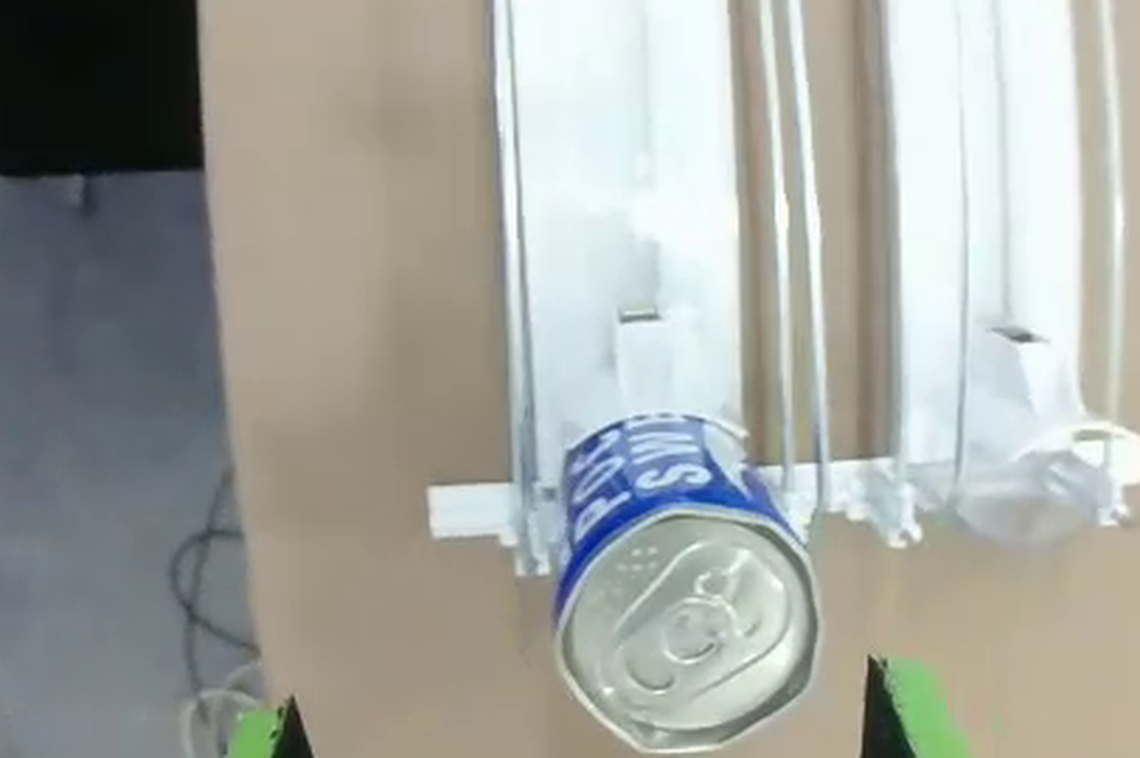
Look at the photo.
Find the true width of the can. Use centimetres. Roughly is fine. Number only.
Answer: 5
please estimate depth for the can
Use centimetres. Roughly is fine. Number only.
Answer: 19
